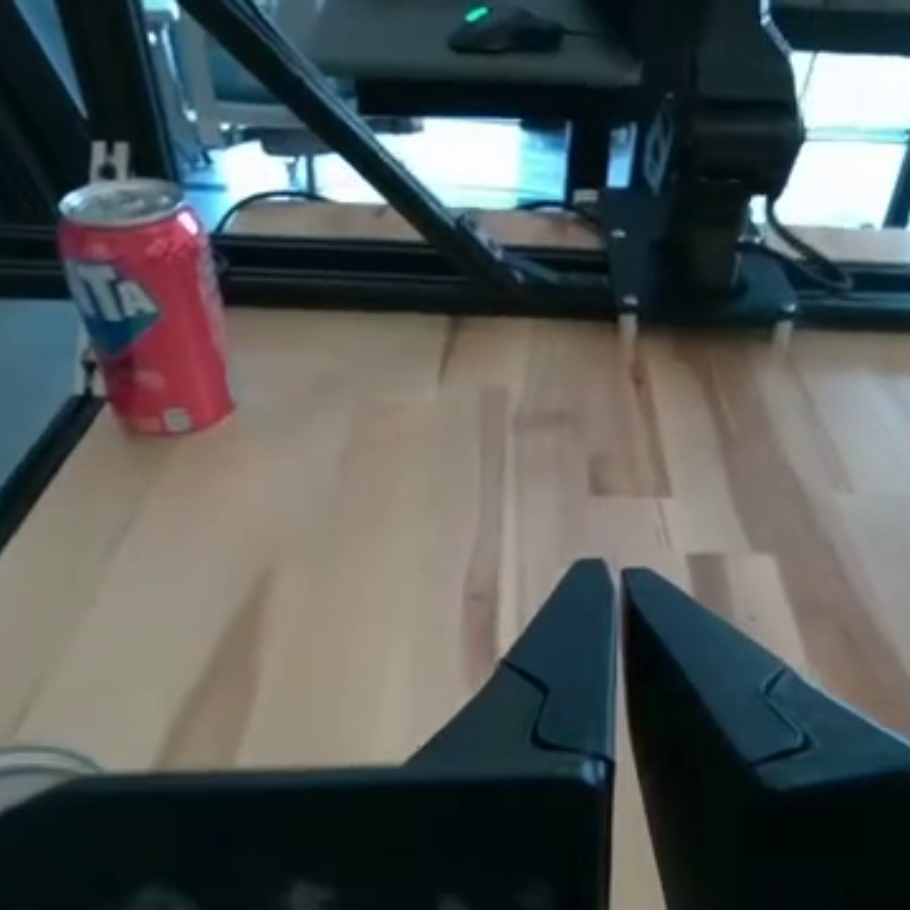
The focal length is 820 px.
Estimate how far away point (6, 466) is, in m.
0.437
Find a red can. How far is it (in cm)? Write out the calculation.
Pixel: (132, 241)
Endpoints: (116, 180), (184, 434)
Size in pixels = sqrt((184 - 116)^2 + (434 - 180)^2) = 263 px
Real size: about 13.0 cm
Depth = focal length * real size / size in pixels = 820 * 13.0 / 263 = 40.5 cm
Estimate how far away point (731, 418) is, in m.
0.491
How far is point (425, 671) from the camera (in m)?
0.337
